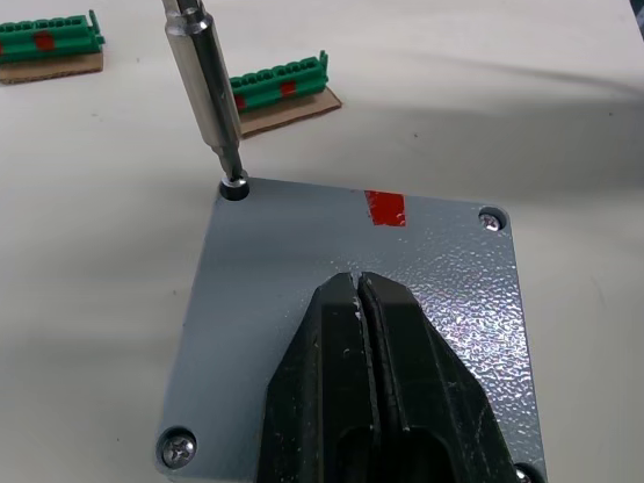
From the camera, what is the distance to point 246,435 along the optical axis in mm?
84

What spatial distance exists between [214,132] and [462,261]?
0.07 meters

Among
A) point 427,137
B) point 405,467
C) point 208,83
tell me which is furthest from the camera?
point 427,137

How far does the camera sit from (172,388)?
0.287 ft

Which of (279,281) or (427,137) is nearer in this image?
(279,281)

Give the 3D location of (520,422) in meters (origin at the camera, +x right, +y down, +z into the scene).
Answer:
(0.039, 0.035, 0.089)

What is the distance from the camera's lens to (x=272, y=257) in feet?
0.34

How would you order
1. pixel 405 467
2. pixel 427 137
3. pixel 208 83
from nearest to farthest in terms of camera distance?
pixel 405 467
pixel 208 83
pixel 427 137

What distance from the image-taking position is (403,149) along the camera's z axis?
20.6 cm

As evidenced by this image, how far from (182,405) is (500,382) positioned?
0.06m

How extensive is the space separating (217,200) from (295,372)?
0.176 feet

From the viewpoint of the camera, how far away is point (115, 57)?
223mm

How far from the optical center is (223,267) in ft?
0.34

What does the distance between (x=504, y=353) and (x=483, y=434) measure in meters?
0.04

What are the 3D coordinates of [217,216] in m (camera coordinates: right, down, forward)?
(-0.025, -0.006, 0.109)

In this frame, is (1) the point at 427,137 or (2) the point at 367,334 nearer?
(2) the point at 367,334

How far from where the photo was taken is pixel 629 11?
0.28 meters

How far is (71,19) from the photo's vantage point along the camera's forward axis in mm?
203

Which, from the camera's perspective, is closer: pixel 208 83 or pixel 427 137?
pixel 208 83

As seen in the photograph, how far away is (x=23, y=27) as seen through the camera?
7.85 inches

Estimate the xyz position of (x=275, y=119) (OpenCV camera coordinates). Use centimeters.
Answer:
(-2.1, -5.4, 20.3)

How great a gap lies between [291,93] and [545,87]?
137 millimetres
